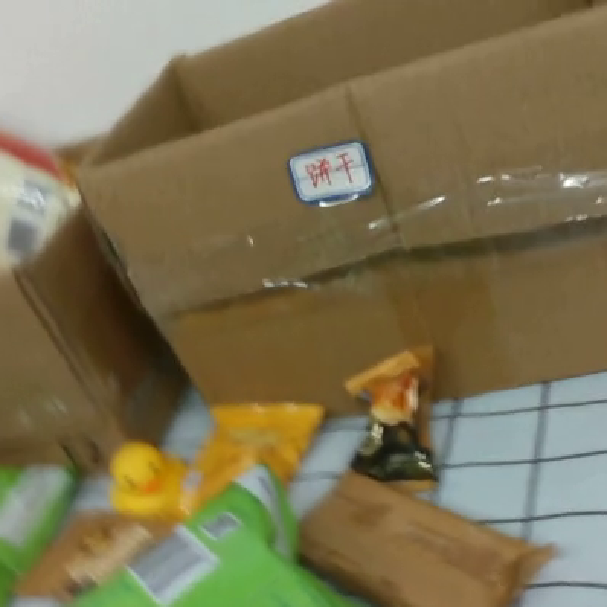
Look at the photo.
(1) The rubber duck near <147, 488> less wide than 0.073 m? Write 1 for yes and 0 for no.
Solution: 1
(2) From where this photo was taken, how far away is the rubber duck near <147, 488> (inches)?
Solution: Roughly 19.7 in from the viewpoint.
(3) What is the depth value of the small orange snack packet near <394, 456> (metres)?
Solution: That's 0.470 m.
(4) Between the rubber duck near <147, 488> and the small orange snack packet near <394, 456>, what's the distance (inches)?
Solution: They're about 5.4 in apart.
